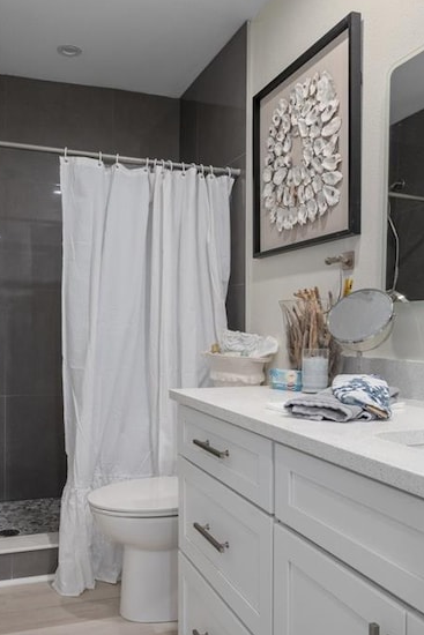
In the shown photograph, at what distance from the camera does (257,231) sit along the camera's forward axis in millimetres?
2769

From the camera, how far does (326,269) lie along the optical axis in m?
2.30

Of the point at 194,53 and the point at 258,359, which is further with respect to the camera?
the point at 194,53

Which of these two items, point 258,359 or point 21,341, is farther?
point 21,341

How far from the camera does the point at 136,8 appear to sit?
2.80 metres

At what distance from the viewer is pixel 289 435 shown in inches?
53.3

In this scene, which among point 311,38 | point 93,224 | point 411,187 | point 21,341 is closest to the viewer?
point 411,187

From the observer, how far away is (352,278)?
2.13 metres

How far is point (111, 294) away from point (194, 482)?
1.11m

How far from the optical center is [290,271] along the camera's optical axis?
255cm

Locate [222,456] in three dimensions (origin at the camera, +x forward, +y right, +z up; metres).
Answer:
(1.74, 0.03, -0.36)

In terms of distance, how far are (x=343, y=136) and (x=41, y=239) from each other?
211 centimetres

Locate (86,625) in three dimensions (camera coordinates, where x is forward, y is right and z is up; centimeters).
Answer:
(245, -45, -109)

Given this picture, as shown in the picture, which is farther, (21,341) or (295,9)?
(21,341)

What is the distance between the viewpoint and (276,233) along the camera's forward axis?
2.59 metres

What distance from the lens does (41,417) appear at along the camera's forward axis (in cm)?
372

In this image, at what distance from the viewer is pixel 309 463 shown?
129 centimetres

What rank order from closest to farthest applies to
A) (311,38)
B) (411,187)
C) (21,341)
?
(411,187), (311,38), (21,341)

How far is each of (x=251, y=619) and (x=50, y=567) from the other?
1.53m

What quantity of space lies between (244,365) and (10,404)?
5.47 ft

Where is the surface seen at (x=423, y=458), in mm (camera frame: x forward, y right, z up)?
(1055, 330, -220)

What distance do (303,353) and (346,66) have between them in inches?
36.9

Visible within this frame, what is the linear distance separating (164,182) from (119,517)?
1.40m
